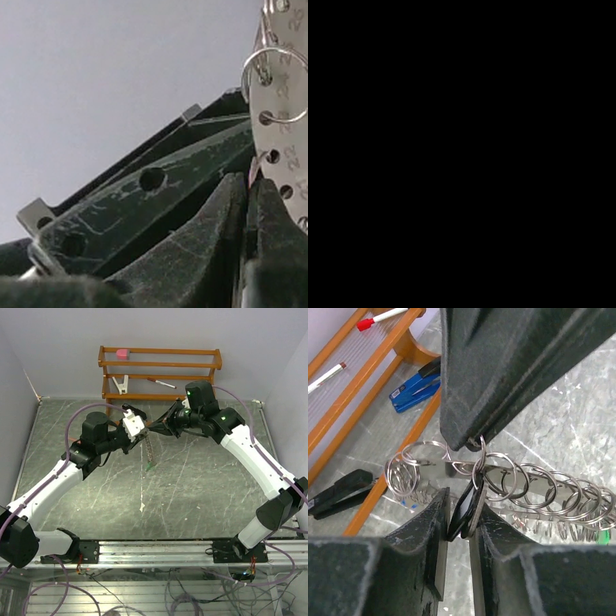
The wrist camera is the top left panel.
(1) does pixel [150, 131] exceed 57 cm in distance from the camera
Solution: yes
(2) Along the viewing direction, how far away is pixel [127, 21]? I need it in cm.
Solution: 69.1 cm
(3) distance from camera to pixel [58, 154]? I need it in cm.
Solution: 71.0 cm
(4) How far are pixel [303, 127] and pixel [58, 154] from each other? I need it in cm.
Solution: 55.8 cm
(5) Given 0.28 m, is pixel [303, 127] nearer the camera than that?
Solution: yes
